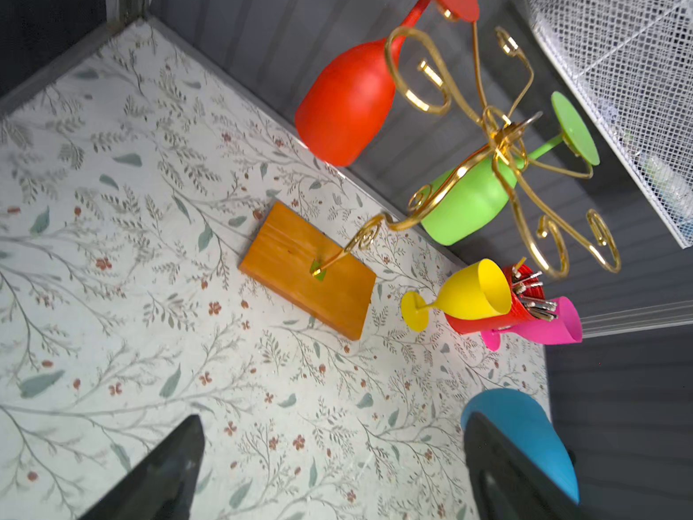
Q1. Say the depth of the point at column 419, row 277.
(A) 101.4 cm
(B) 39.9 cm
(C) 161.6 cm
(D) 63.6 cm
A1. D

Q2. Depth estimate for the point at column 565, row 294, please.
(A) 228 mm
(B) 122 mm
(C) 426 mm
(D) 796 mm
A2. D

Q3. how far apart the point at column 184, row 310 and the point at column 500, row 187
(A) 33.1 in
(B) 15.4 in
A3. B

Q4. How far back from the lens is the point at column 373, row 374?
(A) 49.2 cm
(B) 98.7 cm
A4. A

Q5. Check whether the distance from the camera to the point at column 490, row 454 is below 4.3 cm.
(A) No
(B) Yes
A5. A

